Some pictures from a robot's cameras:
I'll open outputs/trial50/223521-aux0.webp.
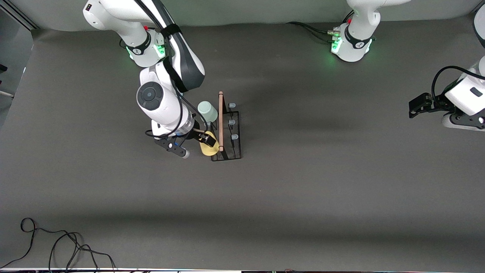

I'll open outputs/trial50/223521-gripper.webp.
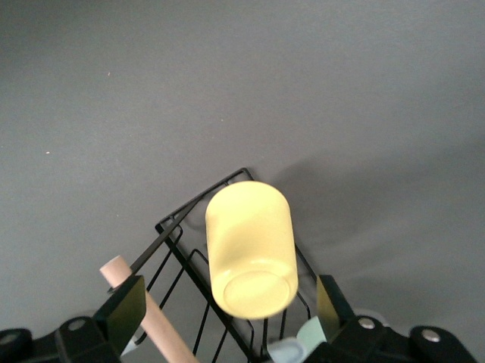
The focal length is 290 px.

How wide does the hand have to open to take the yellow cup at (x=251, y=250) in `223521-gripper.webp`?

Something like 6 cm.

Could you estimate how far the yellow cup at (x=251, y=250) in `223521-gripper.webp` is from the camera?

18 cm or so.

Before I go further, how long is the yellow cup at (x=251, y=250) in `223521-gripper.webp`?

Probably 10 cm.

